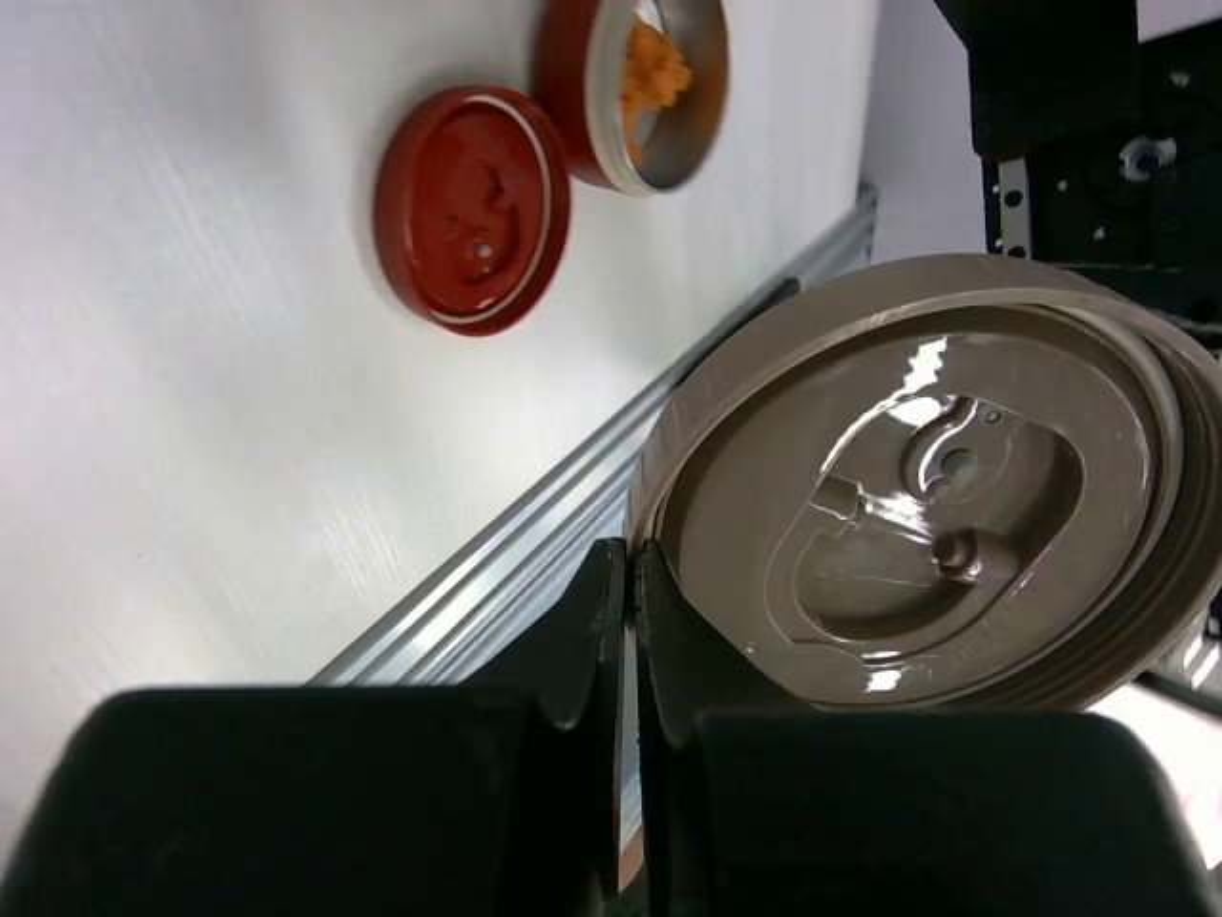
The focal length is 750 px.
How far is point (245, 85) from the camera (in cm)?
26.4
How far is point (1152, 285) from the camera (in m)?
0.23
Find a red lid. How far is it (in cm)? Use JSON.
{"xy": [472, 182], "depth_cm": 35.8}
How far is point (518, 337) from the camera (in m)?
0.43
